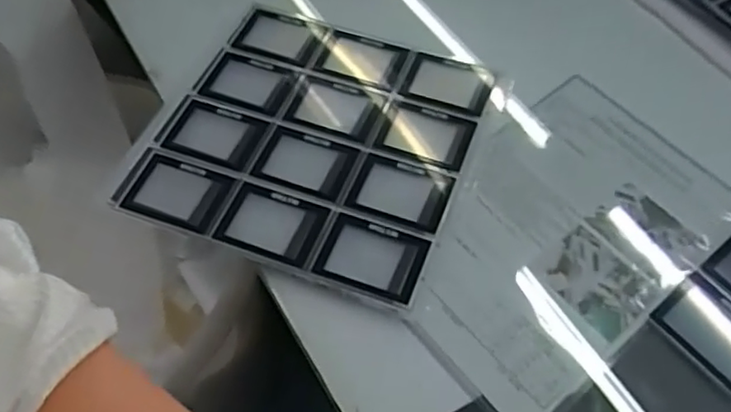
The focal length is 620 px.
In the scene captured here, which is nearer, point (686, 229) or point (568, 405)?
point (568, 405)

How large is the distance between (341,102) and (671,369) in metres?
0.371

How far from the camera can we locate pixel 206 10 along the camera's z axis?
1.085 meters

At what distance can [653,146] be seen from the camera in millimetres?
562

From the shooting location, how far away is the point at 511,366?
0.479 meters

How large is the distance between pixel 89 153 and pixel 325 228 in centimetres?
52.6

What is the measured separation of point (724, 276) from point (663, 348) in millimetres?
85

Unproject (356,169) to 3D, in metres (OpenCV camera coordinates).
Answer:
(-0.007, -0.033, 0.566)

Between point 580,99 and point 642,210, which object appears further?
point 580,99

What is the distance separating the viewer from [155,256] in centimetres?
98.3

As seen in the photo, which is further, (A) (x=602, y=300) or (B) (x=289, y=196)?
(B) (x=289, y=196)

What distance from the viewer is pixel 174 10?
3.688ft

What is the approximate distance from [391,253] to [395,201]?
4.6cm

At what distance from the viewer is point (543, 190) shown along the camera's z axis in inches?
21.70

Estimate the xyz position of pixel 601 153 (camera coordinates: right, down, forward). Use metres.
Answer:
(0.222, -0.050, 0.572)

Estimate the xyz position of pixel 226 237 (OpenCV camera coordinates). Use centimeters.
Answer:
(-11.7, 2.6, 53.9)

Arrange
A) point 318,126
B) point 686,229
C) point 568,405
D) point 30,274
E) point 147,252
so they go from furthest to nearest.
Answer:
point 147,252, point 318,126, point 686,229, point 568,405, point 30,274

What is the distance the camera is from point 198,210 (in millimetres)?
563

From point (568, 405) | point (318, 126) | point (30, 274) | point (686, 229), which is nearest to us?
point (30, 274)

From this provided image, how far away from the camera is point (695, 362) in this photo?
0.467m

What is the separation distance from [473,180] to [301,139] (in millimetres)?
165

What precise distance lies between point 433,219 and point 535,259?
0.305 ft

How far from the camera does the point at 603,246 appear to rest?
0.523m
